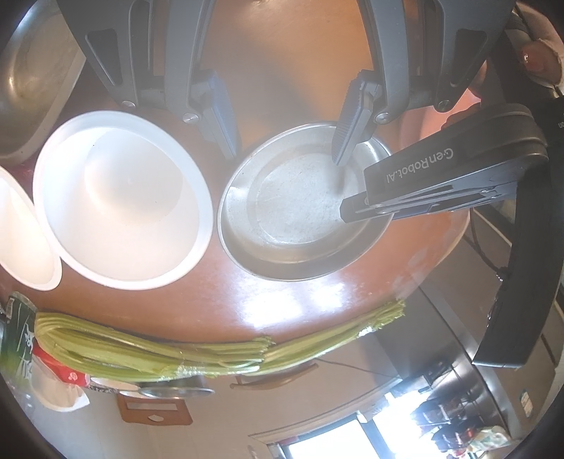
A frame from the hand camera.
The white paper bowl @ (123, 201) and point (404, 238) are 14 in apart.
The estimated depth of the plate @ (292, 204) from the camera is 6 in.
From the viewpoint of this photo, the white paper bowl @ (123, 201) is 5 in away.
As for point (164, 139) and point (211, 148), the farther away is point (211, 148).
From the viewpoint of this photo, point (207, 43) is 4 in away.
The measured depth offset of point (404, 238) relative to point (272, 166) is 6 in.
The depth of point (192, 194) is 4 in.
